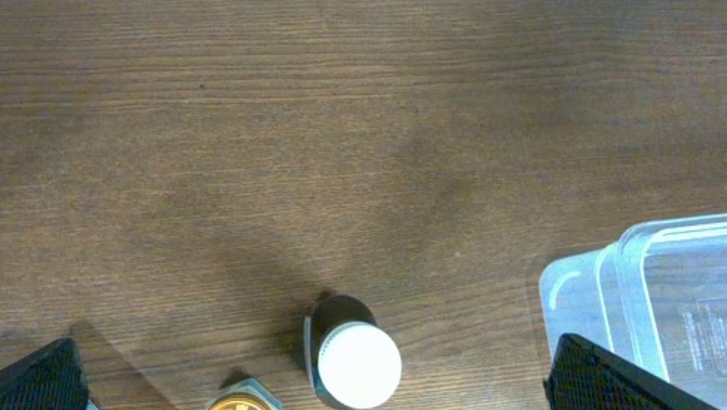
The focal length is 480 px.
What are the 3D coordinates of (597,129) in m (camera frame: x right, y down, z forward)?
(0.161, -0.052, 0.346)

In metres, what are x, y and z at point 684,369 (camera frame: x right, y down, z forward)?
(0.198, 0.101, 0.317)

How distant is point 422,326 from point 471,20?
0.22 meters

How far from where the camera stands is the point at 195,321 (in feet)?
0.91

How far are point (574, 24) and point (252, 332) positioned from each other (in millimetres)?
314

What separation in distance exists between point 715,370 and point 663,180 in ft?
0.40

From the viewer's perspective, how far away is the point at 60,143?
11.23 inches

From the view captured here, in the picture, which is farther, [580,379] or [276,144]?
[276,144]

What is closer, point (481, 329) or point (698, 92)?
point (481, 329)

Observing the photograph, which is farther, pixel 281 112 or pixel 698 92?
pixel 698 92

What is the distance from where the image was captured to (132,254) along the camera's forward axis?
0.28 metres

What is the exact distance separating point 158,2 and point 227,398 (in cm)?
26.1

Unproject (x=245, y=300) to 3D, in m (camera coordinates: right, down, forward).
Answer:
(-0.071, 0.057, 0.283)

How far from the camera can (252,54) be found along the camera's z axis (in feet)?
1.05

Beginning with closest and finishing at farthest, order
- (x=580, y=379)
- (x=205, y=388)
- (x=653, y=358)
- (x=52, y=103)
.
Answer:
(x=580, y=379) < (x=653, y=358) < (x=205, y=388) < (x=52, y=103)

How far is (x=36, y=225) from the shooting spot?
0.895 ft

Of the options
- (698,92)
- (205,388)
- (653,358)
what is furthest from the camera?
(698,92)

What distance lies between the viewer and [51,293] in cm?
26.6

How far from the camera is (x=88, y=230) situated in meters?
0.28

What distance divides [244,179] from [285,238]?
0.05m

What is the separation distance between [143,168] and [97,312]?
0.09 m

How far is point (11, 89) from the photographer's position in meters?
0.29

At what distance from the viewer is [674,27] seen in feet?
1.24
